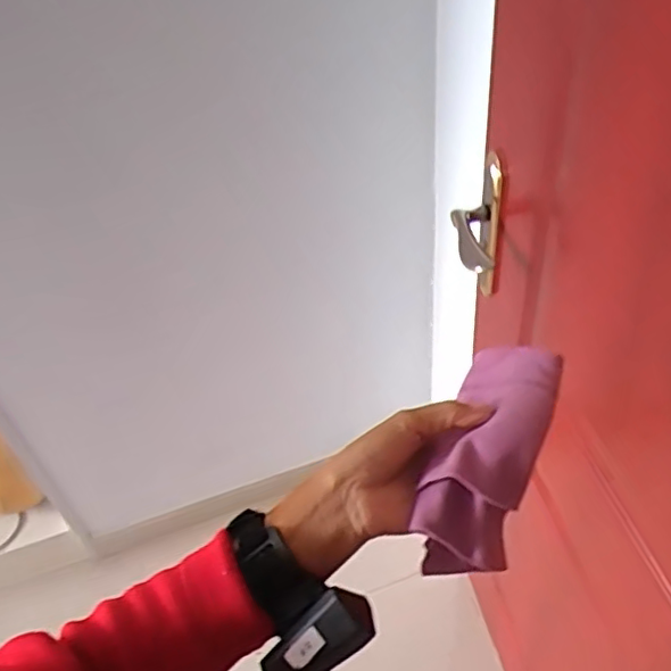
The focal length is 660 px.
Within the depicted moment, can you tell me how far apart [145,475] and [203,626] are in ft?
3.860

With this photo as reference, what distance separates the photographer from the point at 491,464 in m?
0.401

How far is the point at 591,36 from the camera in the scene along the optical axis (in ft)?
1.859

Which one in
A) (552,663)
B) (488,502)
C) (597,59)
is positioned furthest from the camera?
(552,663)

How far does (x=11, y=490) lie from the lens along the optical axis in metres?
1.467

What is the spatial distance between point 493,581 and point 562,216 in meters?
0.519

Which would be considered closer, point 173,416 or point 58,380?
point 58,380

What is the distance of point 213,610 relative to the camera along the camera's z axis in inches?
15.42

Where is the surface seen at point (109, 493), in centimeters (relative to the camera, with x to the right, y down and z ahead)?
(-51.3, 35.8, 150.0)

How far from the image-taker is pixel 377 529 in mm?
405

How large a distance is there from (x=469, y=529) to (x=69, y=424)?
1194 millimetres

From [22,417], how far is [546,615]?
1.070 metres

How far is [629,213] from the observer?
0.573 meters

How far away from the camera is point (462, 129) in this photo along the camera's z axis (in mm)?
1157

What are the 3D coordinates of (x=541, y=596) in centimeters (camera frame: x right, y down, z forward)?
(27.1, 34.2, 86.5)

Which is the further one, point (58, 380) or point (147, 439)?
point (147, 439)

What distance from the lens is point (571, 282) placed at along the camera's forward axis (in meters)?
0.688

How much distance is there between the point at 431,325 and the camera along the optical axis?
149.3 centimetres

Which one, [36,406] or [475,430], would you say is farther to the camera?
[36,406]

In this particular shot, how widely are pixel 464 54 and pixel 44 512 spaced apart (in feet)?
4.247

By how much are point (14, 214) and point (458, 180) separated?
0.760m

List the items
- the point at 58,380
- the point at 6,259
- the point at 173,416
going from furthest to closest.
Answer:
the point at 173,416
the point at 58,380
the point at 6,259

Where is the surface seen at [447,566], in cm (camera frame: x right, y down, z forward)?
(7.1, 14.7, 41.9)
